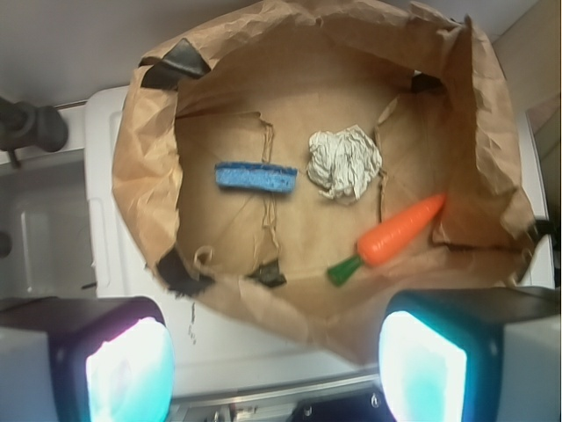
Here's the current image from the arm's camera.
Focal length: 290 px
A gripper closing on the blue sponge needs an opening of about 2.2cm.
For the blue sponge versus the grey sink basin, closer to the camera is the blue sponge.
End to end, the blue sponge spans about 6.6cm.
